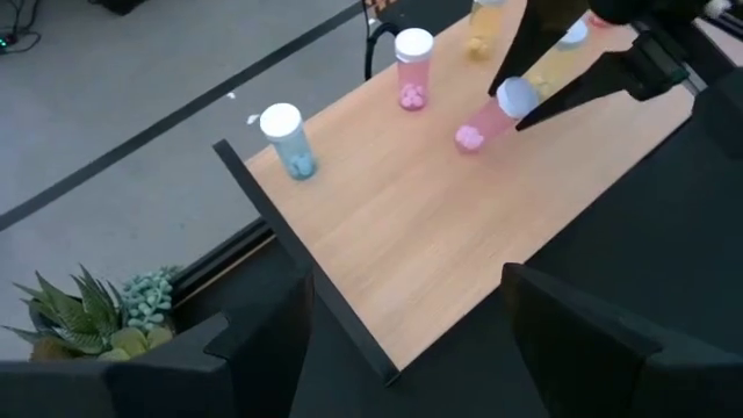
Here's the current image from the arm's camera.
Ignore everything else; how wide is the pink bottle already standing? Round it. 2 centimetres.
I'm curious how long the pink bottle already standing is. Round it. 6 centimetres.
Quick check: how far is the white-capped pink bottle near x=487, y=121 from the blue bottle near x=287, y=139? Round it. 13 centimetres.
